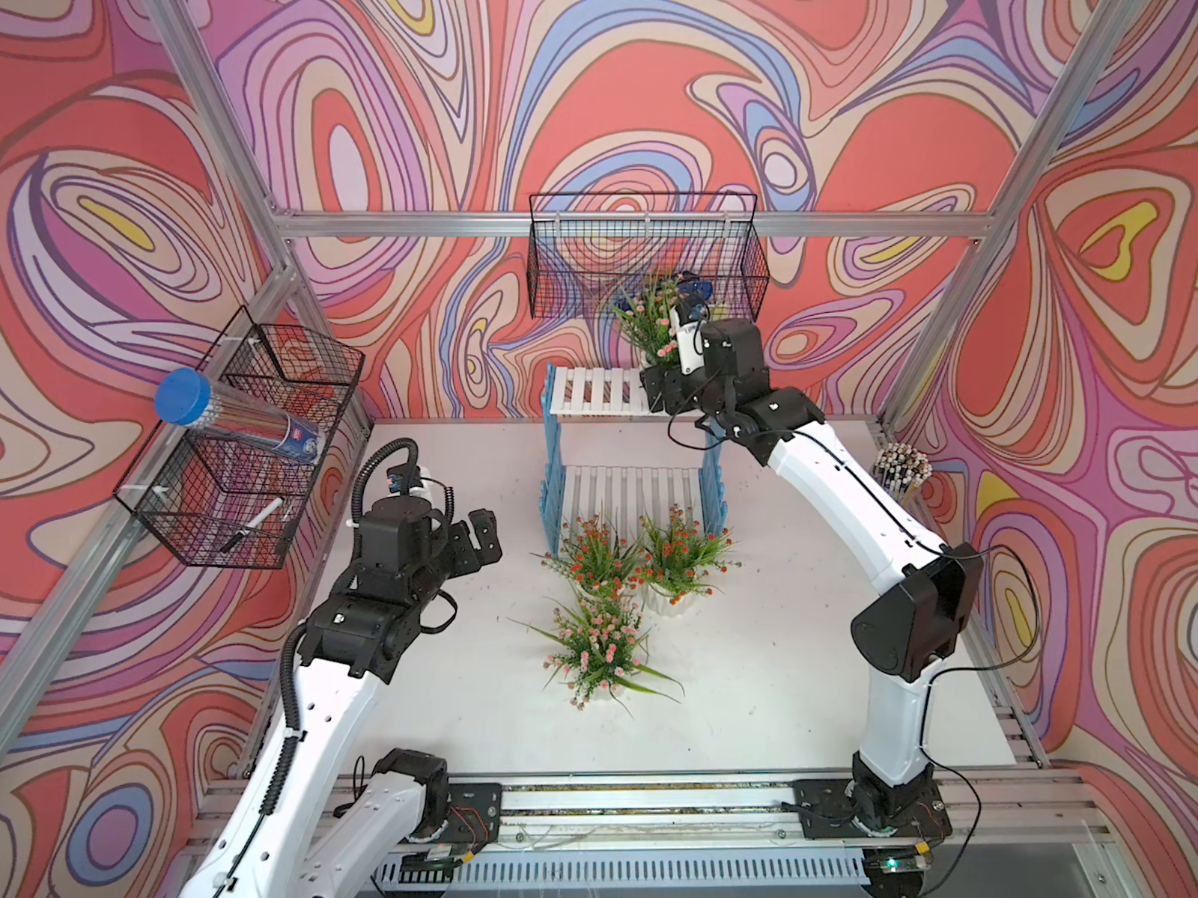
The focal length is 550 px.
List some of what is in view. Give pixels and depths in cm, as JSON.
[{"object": "blue capped pencil tube", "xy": [227, 413], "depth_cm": 66.3}]
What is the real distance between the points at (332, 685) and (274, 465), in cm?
39.0
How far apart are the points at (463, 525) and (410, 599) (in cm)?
11.7
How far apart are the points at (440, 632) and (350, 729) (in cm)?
13.7
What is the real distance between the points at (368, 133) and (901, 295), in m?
0.96
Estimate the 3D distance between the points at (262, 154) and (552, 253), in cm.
46.1
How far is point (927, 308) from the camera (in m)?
1.05
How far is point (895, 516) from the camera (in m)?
0.52
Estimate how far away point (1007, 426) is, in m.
0.90
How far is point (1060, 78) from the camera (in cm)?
76.7
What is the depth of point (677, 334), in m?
0.73
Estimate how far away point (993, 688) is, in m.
0.88
